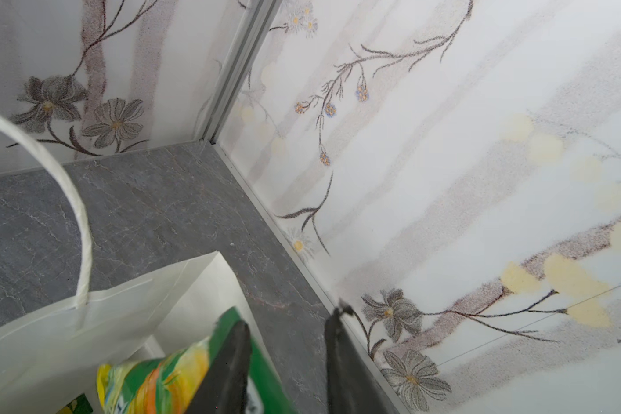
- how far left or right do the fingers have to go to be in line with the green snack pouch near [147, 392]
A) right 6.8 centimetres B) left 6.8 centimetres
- B) left 6.8 centimetres
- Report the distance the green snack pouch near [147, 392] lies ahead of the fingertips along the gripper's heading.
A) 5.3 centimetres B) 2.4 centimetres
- B) 2.4 centimetres
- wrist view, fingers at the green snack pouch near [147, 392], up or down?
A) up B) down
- B) down
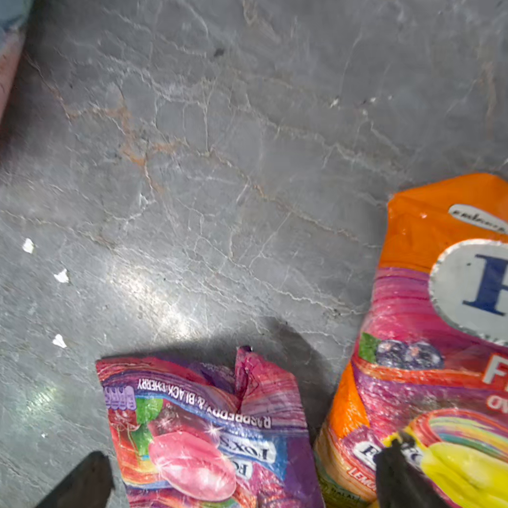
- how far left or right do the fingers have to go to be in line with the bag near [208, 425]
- left 1.2 centimetres
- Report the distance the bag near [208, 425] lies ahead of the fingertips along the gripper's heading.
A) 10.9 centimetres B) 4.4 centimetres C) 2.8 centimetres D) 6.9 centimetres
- B) 4.4 centimetres
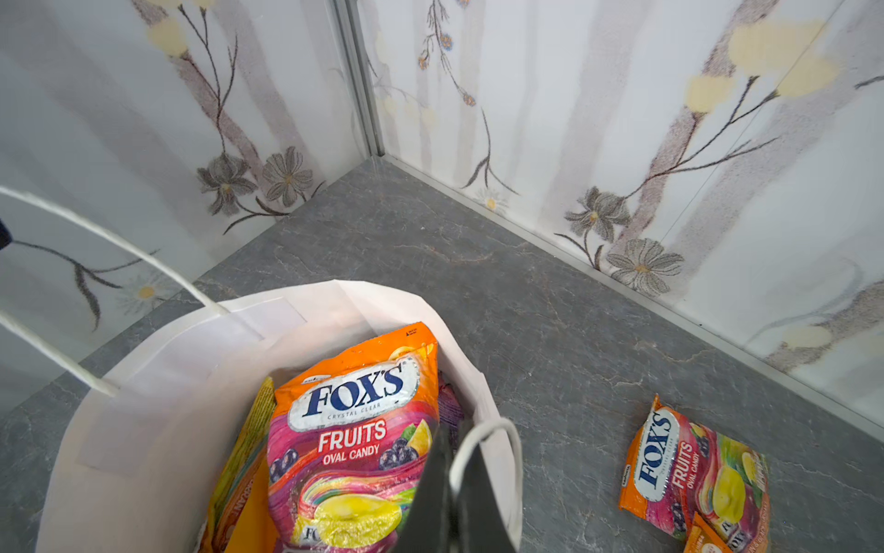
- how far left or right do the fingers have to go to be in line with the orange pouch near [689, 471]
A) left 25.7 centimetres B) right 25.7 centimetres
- B) right 25.7 centimetres
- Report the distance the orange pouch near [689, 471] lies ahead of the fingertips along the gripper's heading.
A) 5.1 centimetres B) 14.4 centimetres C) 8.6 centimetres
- B) 14.4 centimetres
